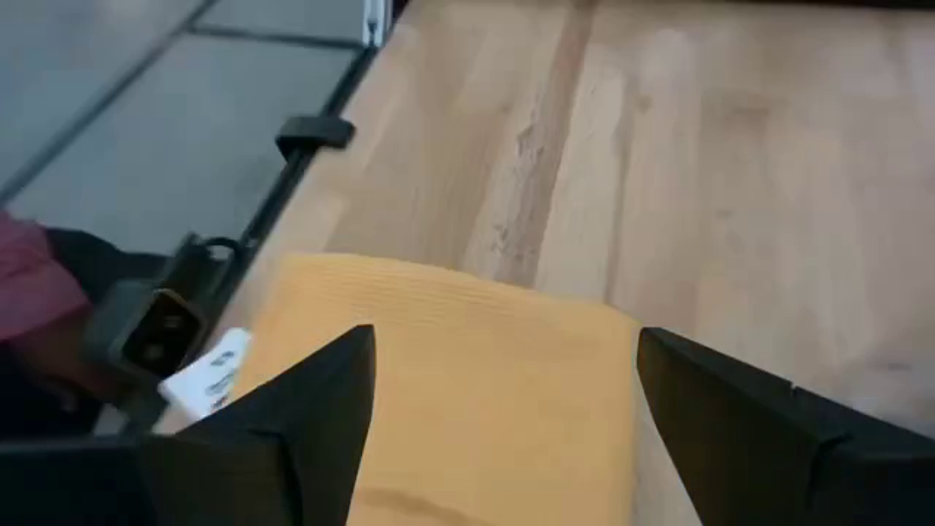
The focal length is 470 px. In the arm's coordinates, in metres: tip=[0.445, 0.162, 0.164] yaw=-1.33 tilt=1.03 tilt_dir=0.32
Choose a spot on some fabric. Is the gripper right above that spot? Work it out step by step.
Fabric: pixel (501, 437)
Where the gripper would land: (527, 485)
Error right in the image ≈ -0.010 m
Error up in the image ≈ 0.021 m
Image right, in the arm's axes = (cos(yaw), sin(yaw)) = (cos(-1.33), sin(-1.33)) = (0.238, -0.971)
Image up, in the arm's axes = (-sin(yaw), cos(yaw)) = (0.971, 0.238)
Move = error right × image right + error up × image up = -0.010 × (0.238, -0.971) + 0.021 × (0.971, 0.238) = (0.018, 0.015) m
Target = tip + move = (0.445, 0.162) + (0.018, 0.015) = (0.463, 0.177) m
Distance to move = √(0.018² + 0.015²) = 0.023 m
Lined up (within 0.02 m)? 0.023 ≥ 0.02, so no
